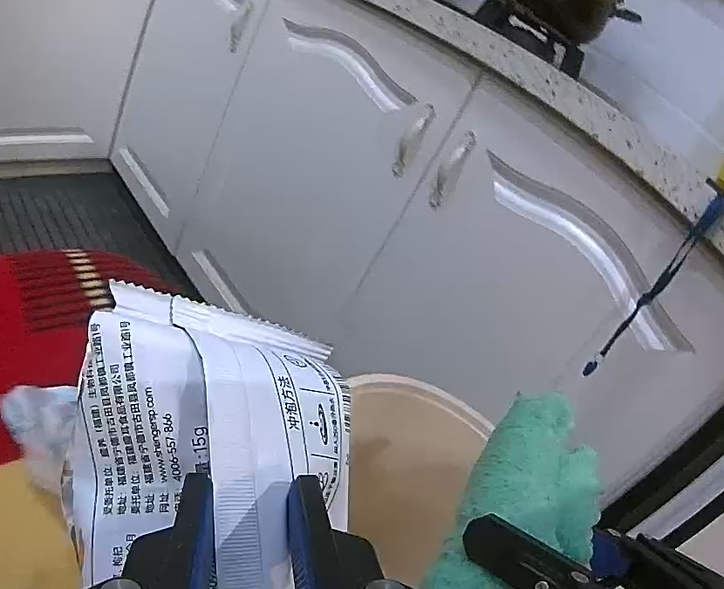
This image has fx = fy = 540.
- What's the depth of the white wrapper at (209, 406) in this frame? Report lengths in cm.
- 11.7 centimetres
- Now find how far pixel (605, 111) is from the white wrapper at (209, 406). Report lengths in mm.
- 519 millimetres
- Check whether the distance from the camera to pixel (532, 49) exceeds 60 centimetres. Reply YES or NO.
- YES
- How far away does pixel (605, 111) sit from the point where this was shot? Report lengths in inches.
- 19.3 inches
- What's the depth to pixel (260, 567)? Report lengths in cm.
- 11.0 centimetres
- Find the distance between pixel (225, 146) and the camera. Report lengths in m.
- 0.962 metres
